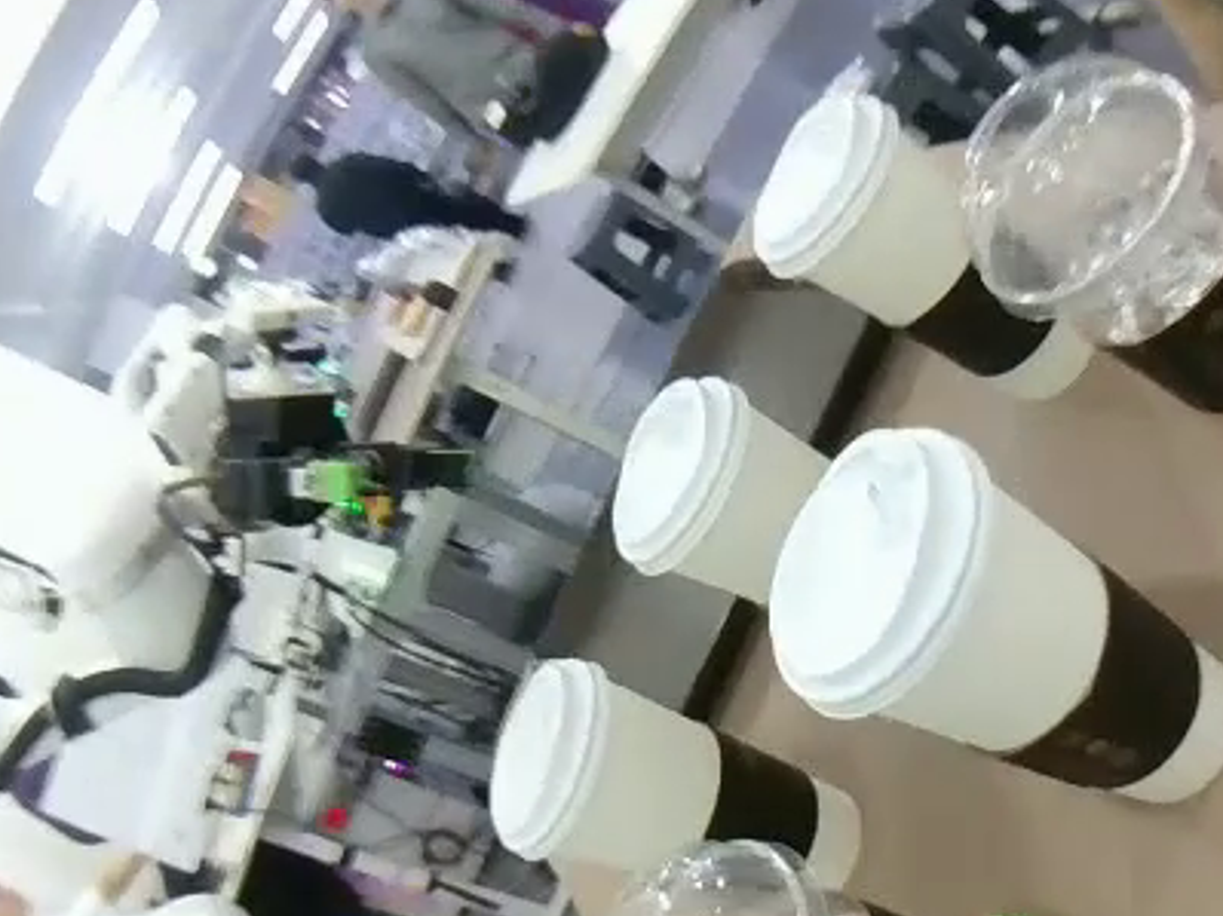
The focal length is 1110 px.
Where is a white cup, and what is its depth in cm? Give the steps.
Position in the image: (718, 479)
Endpoints: (674, 572), (749, 404)
Apparent size = √((749 - 674)² + (572 - 404)²) = 184 px
Actual size ≈ 7.6 cm
Distance from the camera = focal length × actual size / apparent size = 1110 × 7.6 / 184 = 45.8 cm
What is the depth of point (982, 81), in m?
2.16
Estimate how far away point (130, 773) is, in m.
2.05
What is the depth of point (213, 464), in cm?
63.4
